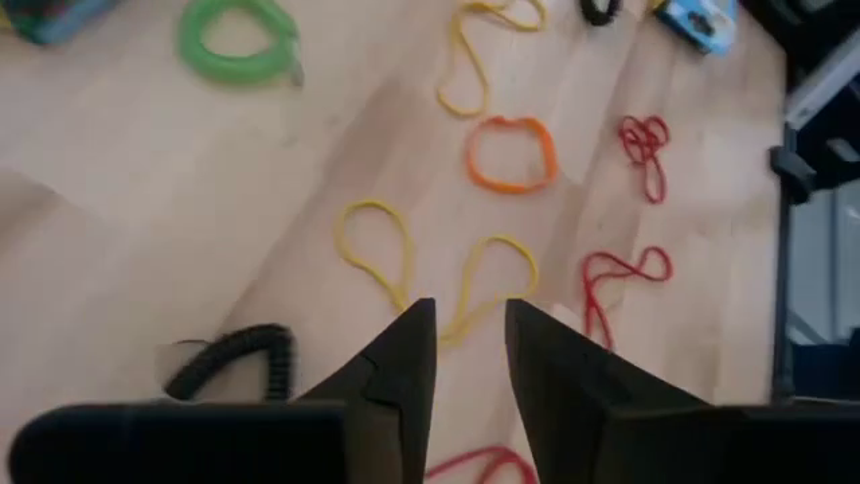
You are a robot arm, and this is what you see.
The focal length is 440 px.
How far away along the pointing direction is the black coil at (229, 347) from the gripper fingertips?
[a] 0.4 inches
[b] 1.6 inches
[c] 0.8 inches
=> [b]
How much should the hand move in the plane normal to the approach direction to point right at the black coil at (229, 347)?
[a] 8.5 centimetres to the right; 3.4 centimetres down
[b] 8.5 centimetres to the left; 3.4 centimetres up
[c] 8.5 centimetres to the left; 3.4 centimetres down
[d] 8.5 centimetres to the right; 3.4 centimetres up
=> [c]
